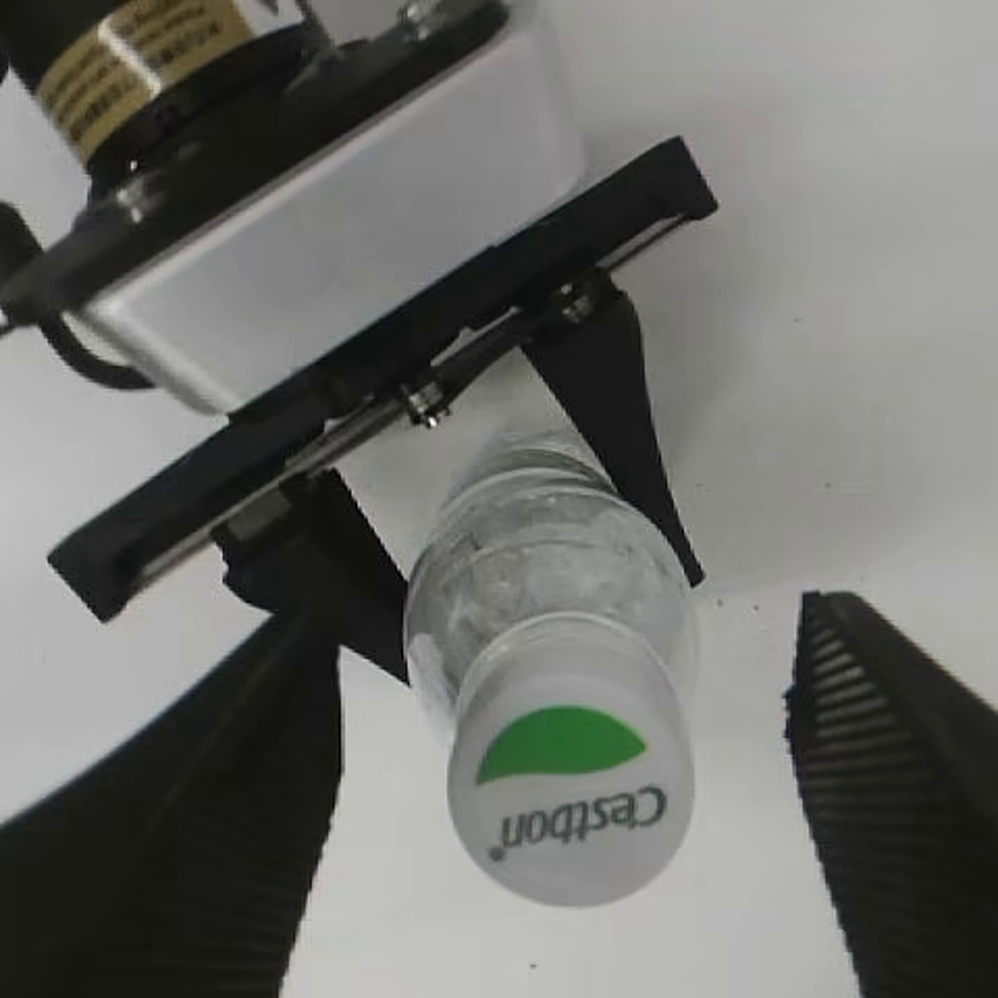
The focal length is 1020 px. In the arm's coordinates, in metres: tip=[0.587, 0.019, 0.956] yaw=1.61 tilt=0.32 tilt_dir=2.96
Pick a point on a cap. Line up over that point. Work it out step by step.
Cap: pixel (568, 807)
Going straight down, the gripper lands at: (561, 634)
Gap right in the image: about 0.000 m
Gap up in the image: about -0.020 m
Image right, in the arm's axes = (cos(yaw), sin(yaw)) = (cos(1.61), sin(1.61)) = (-0.039, 0.999)
Image up, in the arm's axes = (-sin(yaw), cos(yaw)) = (-0.999, -0.039)
Move = gap right * image right + gap up * image up = 0.000 * (-0.039, 0.999) + (-0.020) * (-0.999, -0.039) = (0.020, 0.001) m
Goal = tip + move = (0.587, 0.019) + (0.020, 0.001) = (0.607, 0.020) m
Distance to move = sqrt(0.020^2 + 0.001^2) = 0.02002 m
Lined up already (within 0.02 m)? 0.02002 >= 0.02, so no
